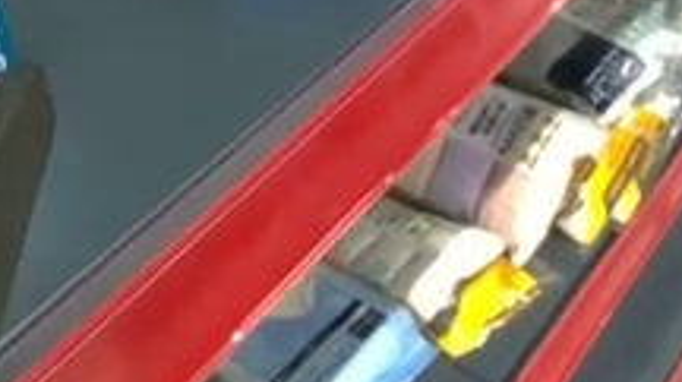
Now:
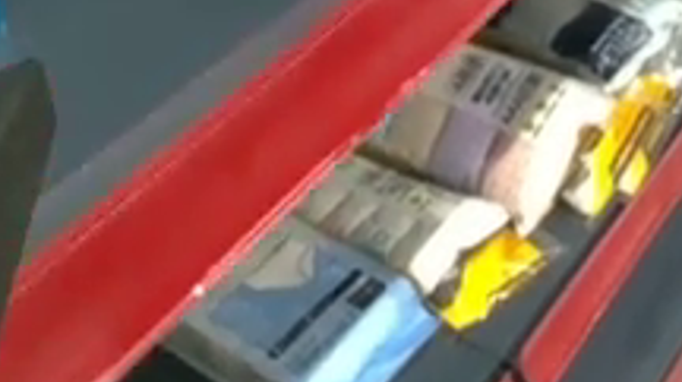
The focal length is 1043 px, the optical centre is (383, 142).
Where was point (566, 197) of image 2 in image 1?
[561, 226]
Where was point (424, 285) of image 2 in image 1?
[423, 314]
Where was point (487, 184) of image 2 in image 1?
[484, 214]
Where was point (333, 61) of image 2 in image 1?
[337, 143]
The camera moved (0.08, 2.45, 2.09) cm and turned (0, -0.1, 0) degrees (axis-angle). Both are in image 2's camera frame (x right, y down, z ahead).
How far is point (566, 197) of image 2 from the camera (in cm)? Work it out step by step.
Match in image 1: (561, 226)
Lens distortion: small
Without the rotation = (561, 226) rotated by (0, 0.1, 0) degrees = (563, 226)
Parallax in y = 226 - 197 = 29 px
Pixels from centre = 226 - 142 = 84 px
Depth = (focal length * move down - pixels from centre * move ahead) / parallax = (1043 * 2.45 - 84 * 2.09) / 29 = (2555.35 - 175.56) / 29 = 2379.79 / 29 = 82.1 cm
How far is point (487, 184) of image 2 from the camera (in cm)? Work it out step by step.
Match in image 1: (484, 214)
Lens distortion: small
Without the rotation = (484, 214) rotated by (0, 0.1, 0) degrees = (486, 214)
Parallax in y = 214 - 184 = 30 px
Pixels from centre = 214 - 142 = 72 px
Depth = (focal length * move down - pixels from centre * move ahead) / parallax = (1043 * 2.45 - 72 * 2.09) / 30 = (2555.35 - 150.48) / 30 = 2404.87 / 30 = 80.2 cm
